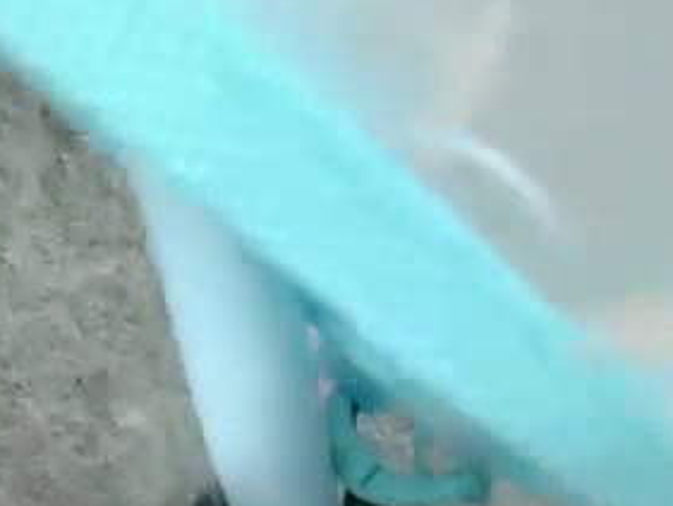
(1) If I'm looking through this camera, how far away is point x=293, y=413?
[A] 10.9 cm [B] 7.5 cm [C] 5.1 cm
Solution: A
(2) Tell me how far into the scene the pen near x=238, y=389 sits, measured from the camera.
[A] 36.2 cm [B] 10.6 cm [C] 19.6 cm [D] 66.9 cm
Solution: B
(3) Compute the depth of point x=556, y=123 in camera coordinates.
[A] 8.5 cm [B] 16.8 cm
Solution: B
